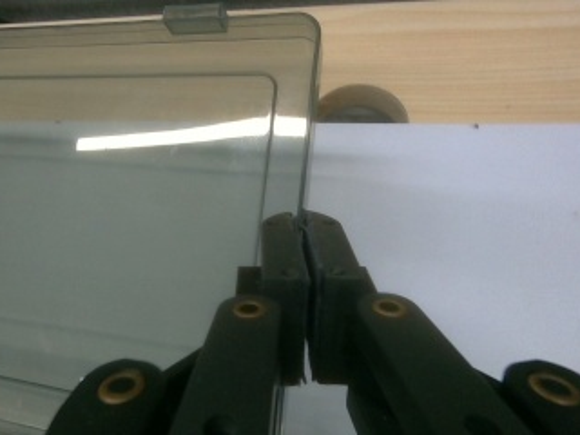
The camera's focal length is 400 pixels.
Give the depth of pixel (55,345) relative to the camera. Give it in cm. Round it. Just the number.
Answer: 17
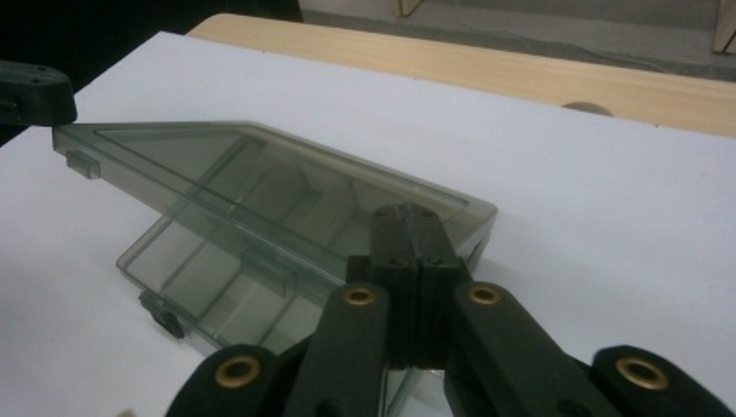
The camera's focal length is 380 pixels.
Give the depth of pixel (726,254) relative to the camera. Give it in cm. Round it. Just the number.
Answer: 22
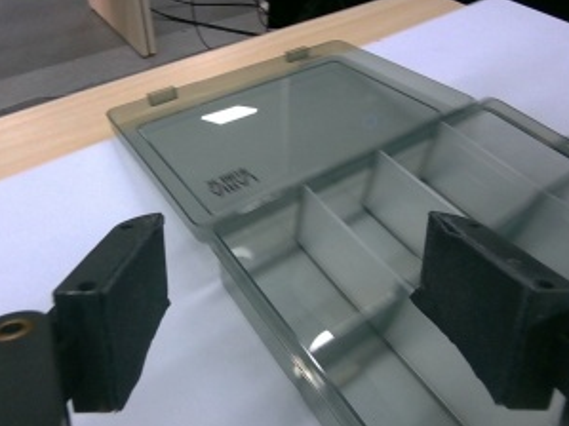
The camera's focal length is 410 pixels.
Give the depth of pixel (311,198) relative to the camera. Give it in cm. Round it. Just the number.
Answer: 19
